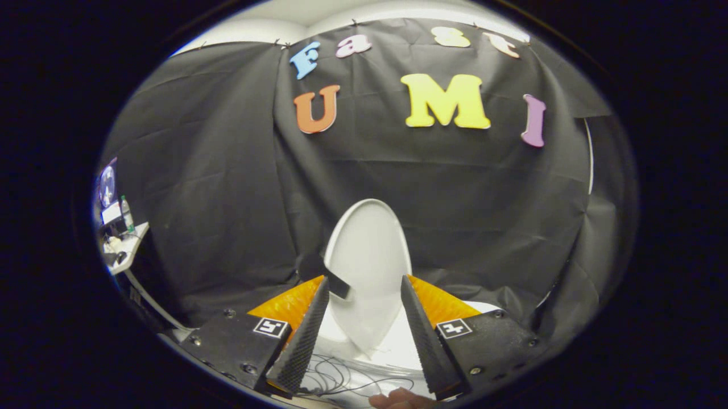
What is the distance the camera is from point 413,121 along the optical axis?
0.77m

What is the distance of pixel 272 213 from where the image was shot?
1058 millimetres

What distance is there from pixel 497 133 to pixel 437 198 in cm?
50.2

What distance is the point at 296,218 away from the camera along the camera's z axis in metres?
1.25

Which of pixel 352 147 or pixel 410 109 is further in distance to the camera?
pixel 352 147

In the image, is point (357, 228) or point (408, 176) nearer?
point (357, 228)

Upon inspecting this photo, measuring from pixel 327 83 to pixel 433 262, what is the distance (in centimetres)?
142.2

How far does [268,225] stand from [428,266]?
1.07m

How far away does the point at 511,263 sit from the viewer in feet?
2.60

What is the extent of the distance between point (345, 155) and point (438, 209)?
0.61m

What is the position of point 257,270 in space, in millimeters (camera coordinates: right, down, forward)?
(-728, 474, 967)

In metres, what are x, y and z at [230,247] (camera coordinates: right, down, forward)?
(-0.797, 0.266, 0.802)

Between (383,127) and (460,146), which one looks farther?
(383,127)

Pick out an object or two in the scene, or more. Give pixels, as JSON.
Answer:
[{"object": "bottle", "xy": [126, 213]}]

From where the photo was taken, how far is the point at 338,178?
1078mm

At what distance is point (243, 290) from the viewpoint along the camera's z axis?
85.6cm

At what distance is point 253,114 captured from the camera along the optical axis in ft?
2.52

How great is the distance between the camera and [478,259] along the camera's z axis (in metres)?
0.92
